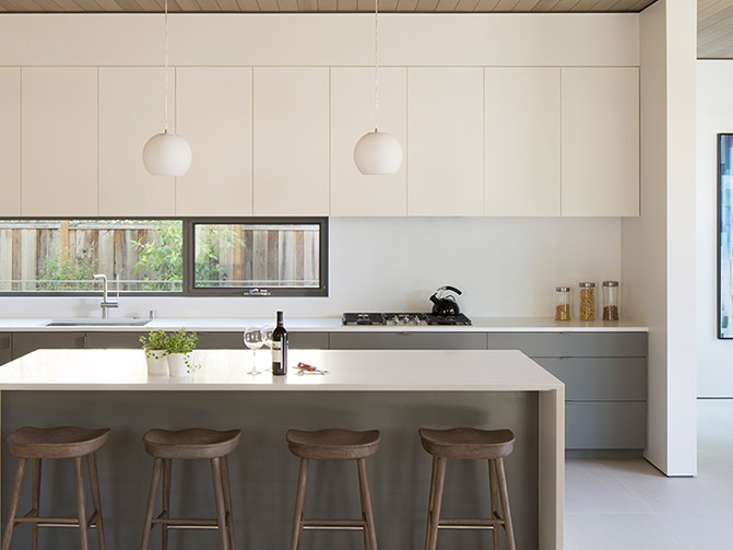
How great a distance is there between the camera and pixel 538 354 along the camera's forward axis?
5548 millimetres

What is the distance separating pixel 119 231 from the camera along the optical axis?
611 cm

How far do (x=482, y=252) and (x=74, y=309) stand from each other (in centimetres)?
287

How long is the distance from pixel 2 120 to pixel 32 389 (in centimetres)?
262

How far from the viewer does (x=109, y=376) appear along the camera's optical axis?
3.58 meters

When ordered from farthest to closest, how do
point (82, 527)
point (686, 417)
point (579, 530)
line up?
point (686, 417) > point (579, 530) > point (82, 527)

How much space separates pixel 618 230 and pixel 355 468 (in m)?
3.12

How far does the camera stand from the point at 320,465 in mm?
3851

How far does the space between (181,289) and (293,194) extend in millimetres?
1114

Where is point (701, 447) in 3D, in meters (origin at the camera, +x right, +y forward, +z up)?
(2.23, 5.91, -1.15)

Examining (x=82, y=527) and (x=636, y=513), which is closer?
(x=82, y=527)

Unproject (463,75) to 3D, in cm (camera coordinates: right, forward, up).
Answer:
(63, 568, 128)

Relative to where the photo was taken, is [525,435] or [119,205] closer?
[525,435]

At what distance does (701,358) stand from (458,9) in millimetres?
3644

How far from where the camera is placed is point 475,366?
152 inches

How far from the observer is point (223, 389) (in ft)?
11.8

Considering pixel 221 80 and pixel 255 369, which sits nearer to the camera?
pixel 255 369

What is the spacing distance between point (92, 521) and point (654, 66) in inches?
162

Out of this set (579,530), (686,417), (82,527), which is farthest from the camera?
(686,417)

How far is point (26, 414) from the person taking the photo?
3.85 metres

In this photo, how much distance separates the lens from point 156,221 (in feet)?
20.1

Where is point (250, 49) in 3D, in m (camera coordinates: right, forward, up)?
(-0.75, 5.62, 1.45)

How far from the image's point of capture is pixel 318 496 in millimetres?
3854
